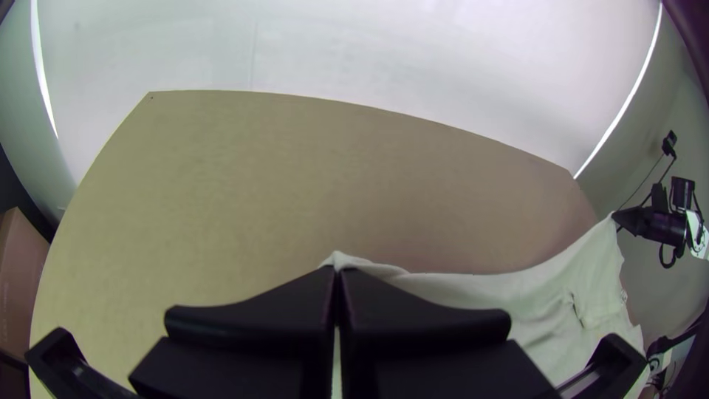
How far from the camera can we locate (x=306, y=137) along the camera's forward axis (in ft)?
1.14

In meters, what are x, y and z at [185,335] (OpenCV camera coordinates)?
(-0.029, 0.025, 0.037)

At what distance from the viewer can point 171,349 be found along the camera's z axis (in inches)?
1.37

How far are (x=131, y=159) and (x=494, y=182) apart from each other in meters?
0.57

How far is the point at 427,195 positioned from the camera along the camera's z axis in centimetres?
32.7

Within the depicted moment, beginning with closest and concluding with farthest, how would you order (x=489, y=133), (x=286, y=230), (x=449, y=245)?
(x=286, y=230), (x=449, y=245), (x=489, y=133)

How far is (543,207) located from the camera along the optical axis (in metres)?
0.40

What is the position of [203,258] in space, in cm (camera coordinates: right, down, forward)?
(-12.2, 5.1, 20.5)

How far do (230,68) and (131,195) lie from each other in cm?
28.2

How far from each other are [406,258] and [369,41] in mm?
357

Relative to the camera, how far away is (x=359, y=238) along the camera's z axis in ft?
0.85

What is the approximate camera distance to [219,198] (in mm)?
250

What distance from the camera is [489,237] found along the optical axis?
30.5 cm

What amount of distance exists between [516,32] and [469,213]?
1.354 feet

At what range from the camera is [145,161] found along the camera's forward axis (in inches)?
9.99

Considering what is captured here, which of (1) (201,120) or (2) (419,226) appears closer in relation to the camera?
(2) (419,226)

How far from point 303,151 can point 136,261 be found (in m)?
0.24

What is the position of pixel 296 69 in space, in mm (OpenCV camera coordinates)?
(-73, -234, 402)

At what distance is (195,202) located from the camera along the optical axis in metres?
0.24

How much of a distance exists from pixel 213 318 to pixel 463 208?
1.149ft

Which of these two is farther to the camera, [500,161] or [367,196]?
[500,161]

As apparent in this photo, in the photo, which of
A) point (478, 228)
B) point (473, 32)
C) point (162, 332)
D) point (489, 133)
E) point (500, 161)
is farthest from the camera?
point (489, 133)
